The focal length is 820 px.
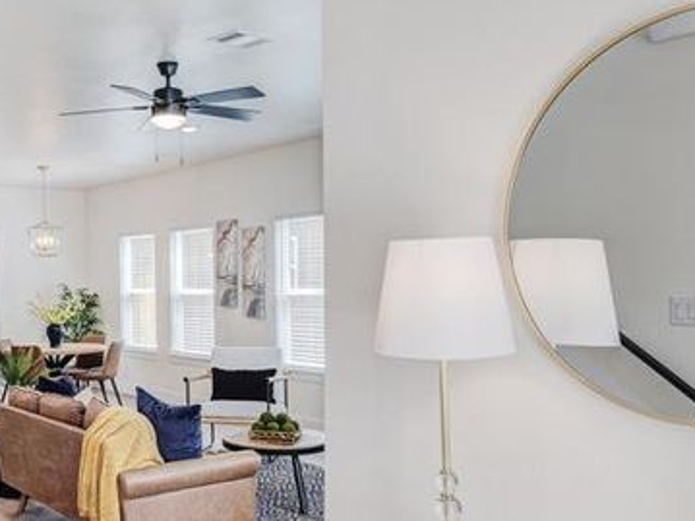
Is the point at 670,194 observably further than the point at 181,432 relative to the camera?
No

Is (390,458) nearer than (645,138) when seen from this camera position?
No

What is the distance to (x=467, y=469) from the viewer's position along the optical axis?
2.08m

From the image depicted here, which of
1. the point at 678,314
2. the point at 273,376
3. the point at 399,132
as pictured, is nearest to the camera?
the point at 678,314

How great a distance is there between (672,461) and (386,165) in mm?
930

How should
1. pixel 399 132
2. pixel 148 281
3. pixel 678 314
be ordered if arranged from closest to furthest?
pixel 678 314, pixel 399 132, pixel 148 281

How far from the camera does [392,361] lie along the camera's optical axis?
2.21 meters

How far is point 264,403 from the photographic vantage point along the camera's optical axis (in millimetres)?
6649

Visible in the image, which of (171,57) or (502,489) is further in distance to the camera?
(171,57)

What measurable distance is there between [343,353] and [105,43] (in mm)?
2792

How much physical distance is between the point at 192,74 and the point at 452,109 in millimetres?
3433

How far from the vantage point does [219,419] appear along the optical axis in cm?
578

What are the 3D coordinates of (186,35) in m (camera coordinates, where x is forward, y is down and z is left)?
(4.31, -1.19, 0.86)

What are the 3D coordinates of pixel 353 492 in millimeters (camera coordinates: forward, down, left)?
(2280, 629, -1)

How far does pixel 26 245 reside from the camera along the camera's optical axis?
32.9 feet

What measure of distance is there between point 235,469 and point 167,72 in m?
2.30

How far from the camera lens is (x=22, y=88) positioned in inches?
203

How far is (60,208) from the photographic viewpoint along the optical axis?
10.4 m

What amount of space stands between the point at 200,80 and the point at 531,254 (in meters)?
3.83

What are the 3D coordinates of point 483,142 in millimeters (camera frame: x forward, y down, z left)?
(2025, -272, -293)

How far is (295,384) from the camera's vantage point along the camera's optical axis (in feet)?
25.0

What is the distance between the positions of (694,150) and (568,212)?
0.85 ft

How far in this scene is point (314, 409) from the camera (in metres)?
7.60
